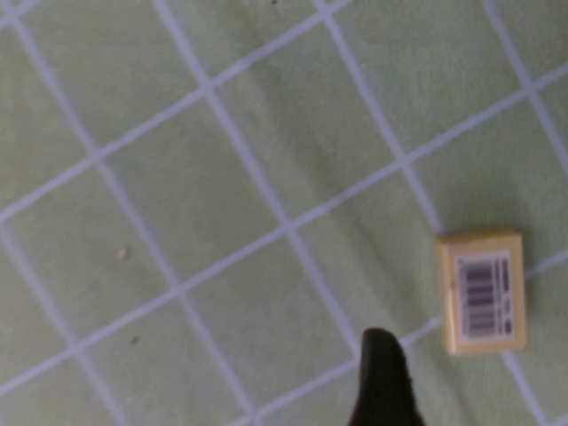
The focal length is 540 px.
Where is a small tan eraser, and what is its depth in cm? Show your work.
Location: (480, 264)
Endpoints: (478, 232), (488, 352)
Span in pixels = √((488 - 478)² + (352 - 232)²) = 120 px
True span ≈ 4.1 cm
Depth = focal length × true span / span in pixels = 540 × 4.1 / 120 = 18.4 cm
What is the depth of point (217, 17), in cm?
18.2
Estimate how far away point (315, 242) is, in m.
0.190
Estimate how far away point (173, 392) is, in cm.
20.1
